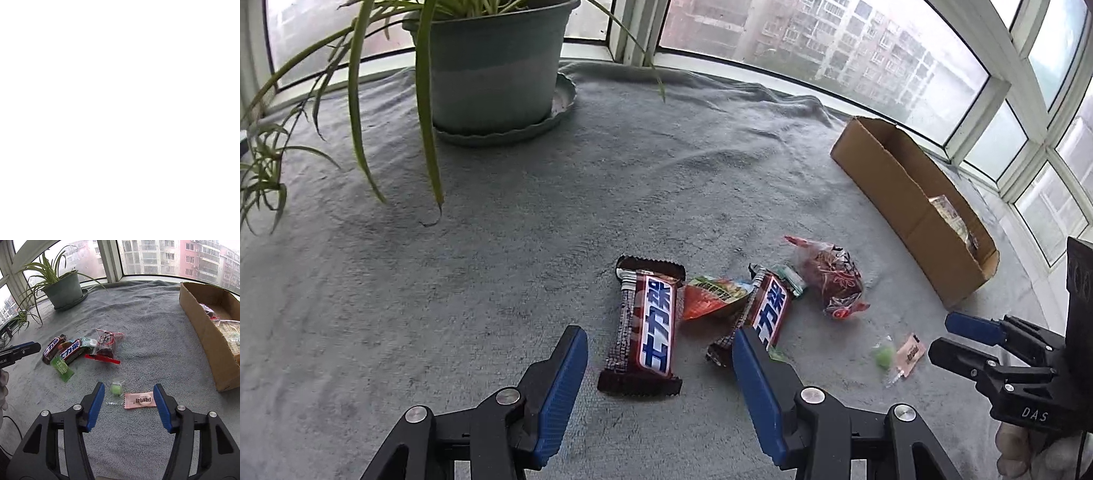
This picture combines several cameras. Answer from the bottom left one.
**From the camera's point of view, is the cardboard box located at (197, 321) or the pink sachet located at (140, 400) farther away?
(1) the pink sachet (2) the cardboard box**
2

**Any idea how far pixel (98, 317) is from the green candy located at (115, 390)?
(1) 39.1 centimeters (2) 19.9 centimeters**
2

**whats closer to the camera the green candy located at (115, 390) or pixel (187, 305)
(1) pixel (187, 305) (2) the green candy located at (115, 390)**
2

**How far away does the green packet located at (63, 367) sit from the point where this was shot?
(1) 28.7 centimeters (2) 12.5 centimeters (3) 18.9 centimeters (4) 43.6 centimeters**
3

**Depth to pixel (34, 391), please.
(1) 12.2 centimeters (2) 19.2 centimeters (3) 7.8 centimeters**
2

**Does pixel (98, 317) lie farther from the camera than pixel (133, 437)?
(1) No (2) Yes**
2

